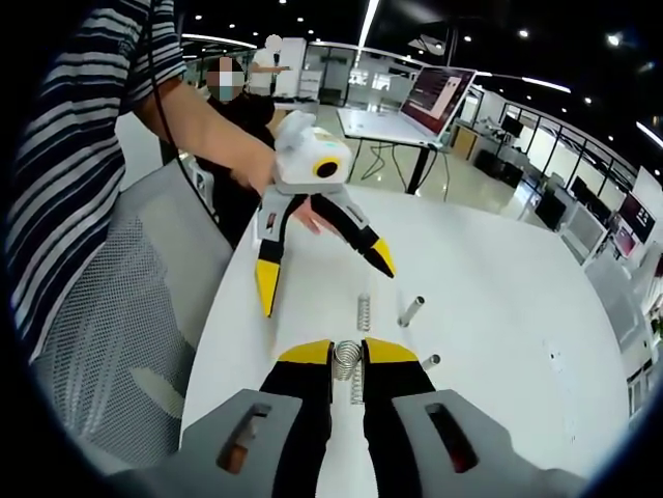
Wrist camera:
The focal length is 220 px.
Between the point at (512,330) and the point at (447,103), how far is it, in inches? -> 22.0 in
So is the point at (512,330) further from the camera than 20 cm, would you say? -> yes
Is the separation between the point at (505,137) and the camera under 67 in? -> no
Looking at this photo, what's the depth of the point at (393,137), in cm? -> 48.6 cm
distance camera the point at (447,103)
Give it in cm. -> 44.7 cm
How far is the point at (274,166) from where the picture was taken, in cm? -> 22.8 cm
